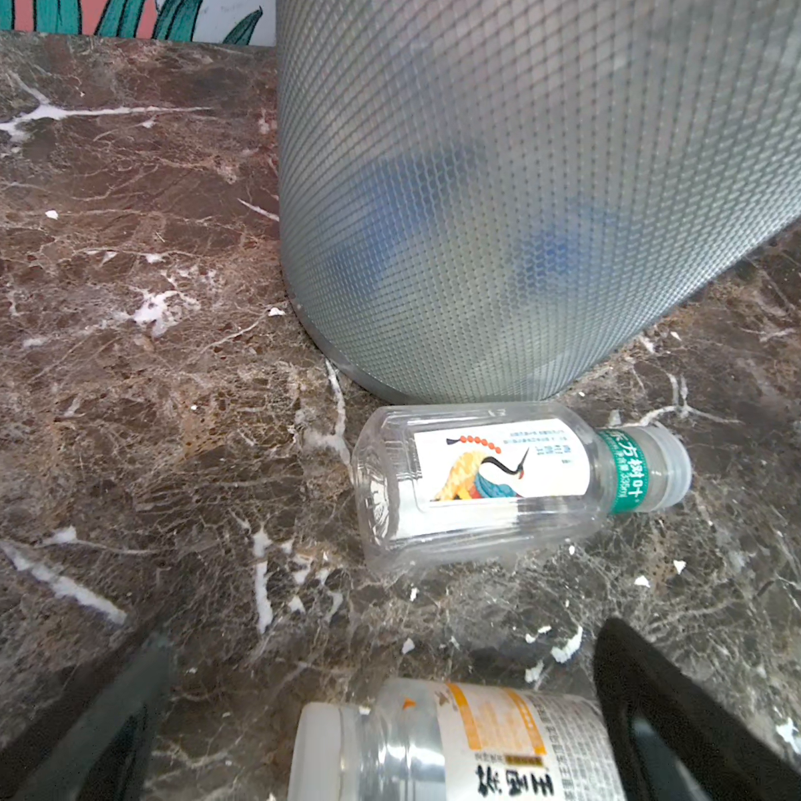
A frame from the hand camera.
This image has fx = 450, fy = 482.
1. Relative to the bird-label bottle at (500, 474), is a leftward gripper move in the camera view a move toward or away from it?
away from
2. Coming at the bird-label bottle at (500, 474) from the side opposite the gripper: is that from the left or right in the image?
right
